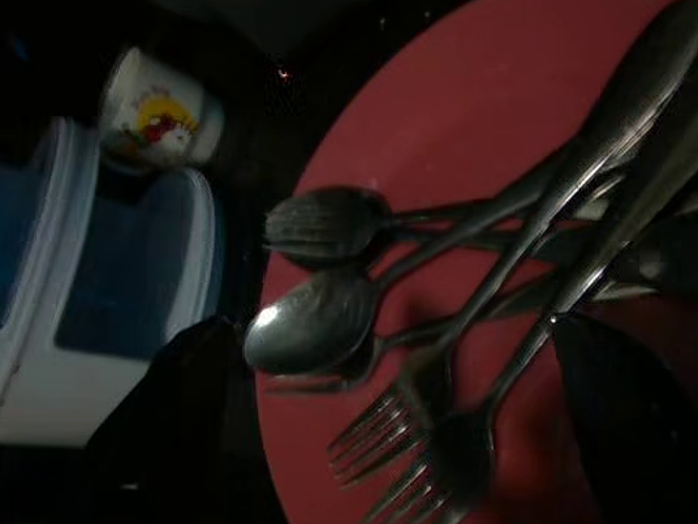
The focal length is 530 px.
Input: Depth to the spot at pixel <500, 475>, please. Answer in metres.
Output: 0.152 m
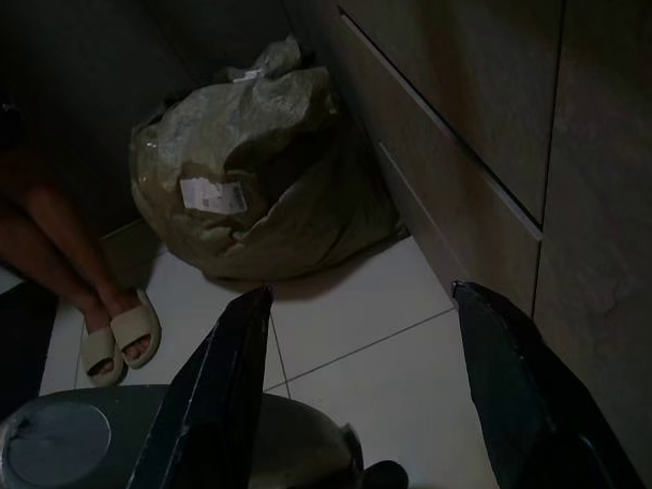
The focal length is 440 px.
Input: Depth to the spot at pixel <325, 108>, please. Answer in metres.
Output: 0.808 m
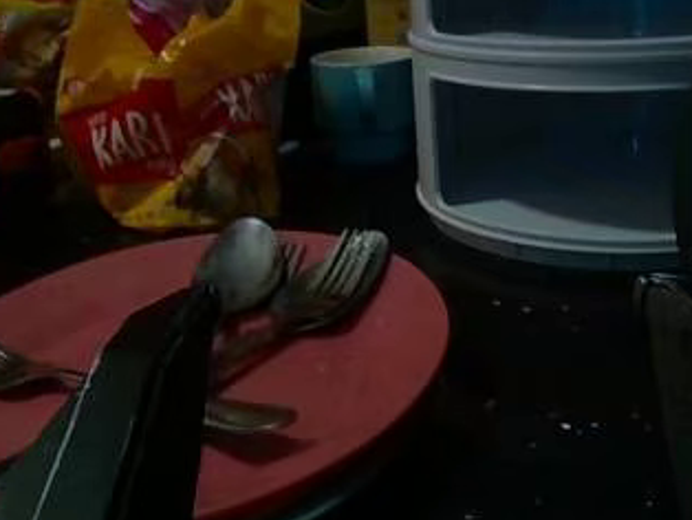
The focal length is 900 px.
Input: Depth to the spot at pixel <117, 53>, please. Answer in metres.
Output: 0.571 m
